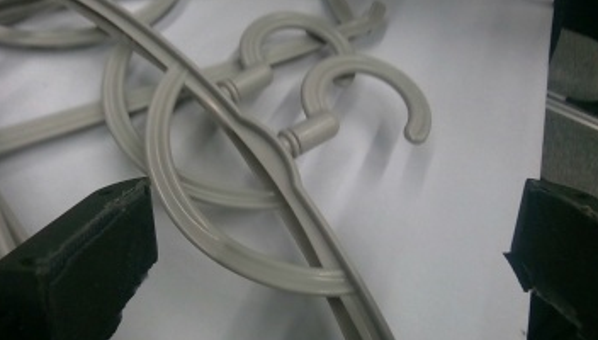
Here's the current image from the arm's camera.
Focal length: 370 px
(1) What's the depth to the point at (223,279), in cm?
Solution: 15.2 centimetres
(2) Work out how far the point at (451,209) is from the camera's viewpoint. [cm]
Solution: 18.6 centimetres
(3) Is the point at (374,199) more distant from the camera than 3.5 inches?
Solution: yes
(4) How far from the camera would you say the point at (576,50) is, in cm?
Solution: 144.4 centimetres
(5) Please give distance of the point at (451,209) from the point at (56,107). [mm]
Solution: 205 millimetres
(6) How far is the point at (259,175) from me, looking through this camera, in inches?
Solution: 6.3 inches
